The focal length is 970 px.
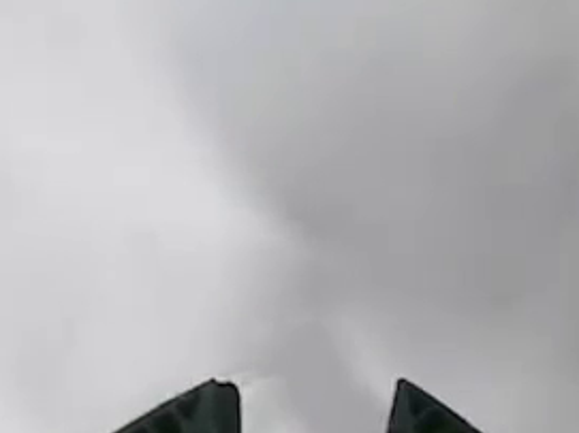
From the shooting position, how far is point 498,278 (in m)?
0.15

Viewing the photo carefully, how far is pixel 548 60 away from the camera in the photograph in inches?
5.69

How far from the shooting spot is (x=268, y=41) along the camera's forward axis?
5.51 inches

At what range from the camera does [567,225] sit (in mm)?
153

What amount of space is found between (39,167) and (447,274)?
66 mm

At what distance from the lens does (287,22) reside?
140 millimetres

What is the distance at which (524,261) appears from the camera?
0.15m

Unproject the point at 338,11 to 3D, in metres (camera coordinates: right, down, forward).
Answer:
(0.007, -0.029, 0.140)

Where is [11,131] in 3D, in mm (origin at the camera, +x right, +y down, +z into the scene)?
(-44, -13, 153)

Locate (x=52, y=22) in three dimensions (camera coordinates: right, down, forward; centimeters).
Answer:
(-3.6, -3.0, 14.8)

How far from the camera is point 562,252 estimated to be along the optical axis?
0.15 metres

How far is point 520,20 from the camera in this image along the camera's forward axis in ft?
0.46

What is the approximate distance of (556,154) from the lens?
150 mm
